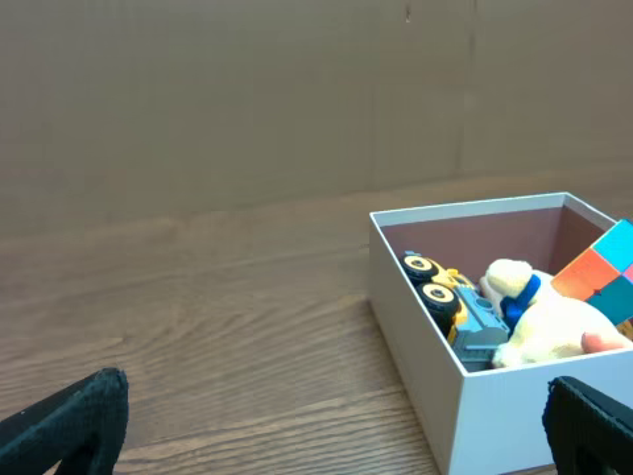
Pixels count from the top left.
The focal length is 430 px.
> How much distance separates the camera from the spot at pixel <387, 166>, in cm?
63.8 cm.
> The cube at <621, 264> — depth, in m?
0.262 m.
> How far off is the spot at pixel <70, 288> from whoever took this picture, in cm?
44.8 cm.
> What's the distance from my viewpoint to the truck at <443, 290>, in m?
0.305 m.
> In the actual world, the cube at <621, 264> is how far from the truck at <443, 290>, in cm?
11.4 cm.
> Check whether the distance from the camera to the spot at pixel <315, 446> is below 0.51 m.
Yep.
